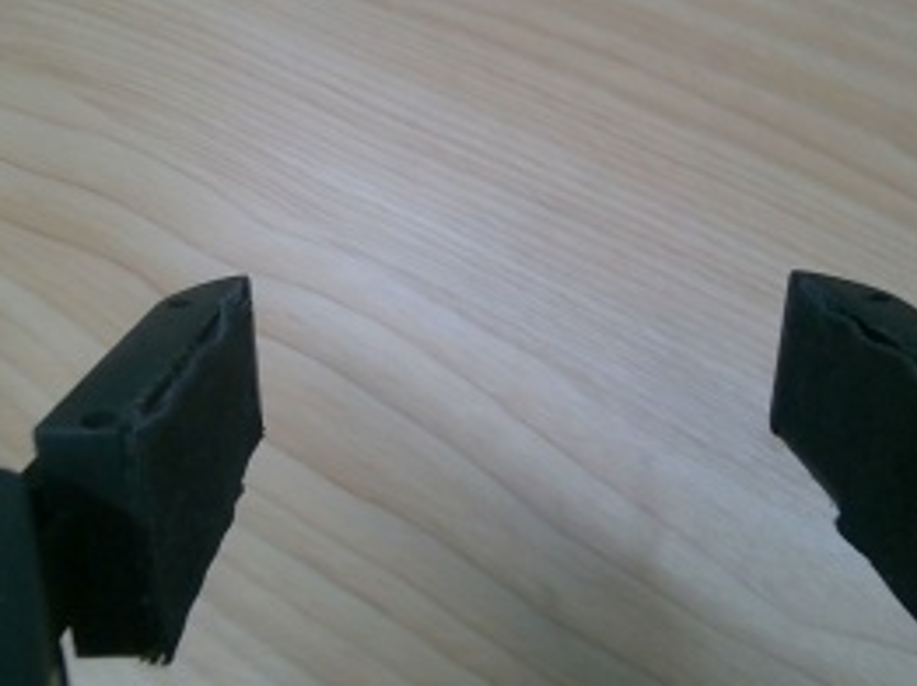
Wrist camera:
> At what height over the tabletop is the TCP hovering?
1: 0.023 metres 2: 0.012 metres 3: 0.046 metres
3
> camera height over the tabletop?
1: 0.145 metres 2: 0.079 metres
1
